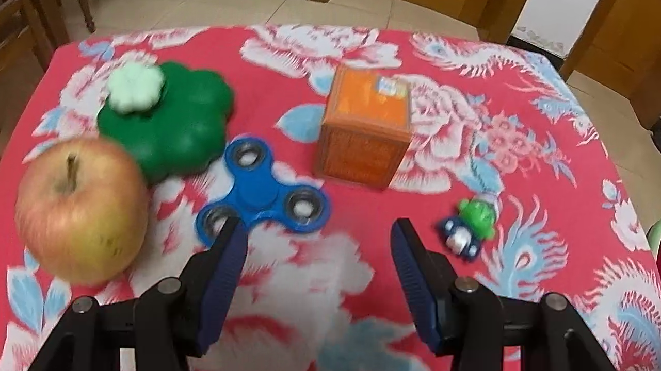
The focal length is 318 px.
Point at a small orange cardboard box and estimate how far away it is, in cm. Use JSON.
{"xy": [365, 132], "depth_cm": 14.8}
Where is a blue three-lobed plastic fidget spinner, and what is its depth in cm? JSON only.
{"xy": [264, 192], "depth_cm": 16.4}
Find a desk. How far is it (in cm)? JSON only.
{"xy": [559, 204], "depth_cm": 18.6}
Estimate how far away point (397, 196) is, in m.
0.182
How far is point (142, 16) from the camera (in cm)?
125.9
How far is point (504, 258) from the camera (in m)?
0.160
